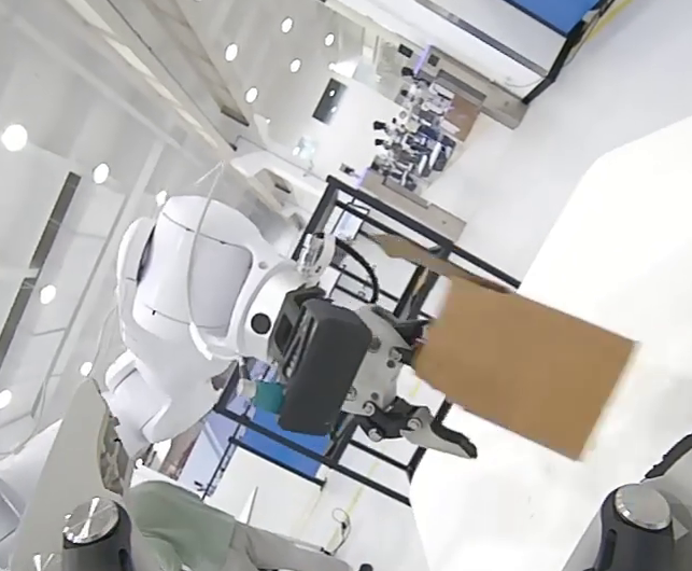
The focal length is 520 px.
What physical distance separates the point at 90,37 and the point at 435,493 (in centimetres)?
522.9

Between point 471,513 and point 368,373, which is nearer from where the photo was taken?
point 368,373

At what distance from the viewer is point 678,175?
1.697 feet

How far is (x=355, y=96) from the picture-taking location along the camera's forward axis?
5.526 m

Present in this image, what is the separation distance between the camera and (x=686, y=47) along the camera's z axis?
2321 millimetres

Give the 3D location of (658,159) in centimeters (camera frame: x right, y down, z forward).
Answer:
(33.9, -14.0, 57.5)

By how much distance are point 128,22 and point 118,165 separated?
140.7 cm

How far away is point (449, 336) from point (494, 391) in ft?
0.145

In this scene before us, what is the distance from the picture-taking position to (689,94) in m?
2.101

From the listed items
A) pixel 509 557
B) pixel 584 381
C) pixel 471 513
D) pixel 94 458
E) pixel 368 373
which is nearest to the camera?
pixel 94 458

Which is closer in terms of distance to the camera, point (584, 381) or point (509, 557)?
point (584, 381)

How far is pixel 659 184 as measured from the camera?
0.545 m

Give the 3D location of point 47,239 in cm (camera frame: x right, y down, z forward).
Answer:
(-296.9, -39.8, 516.1)

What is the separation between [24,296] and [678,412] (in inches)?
233.72

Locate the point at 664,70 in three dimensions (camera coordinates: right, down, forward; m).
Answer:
(1.450, -1.005, 2.424)

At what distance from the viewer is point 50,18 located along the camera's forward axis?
429.2 cm

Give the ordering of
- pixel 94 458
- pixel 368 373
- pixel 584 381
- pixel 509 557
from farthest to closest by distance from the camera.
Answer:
pixel 509 557 → pixel 368 373 → pixel 584 381 → pixel 94 458

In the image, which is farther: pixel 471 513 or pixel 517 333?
pixel 471 513

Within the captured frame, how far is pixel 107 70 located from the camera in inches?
197.06

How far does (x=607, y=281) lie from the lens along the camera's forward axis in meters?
0.551

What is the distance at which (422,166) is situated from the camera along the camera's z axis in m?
5.491

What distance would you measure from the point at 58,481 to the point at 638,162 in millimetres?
684
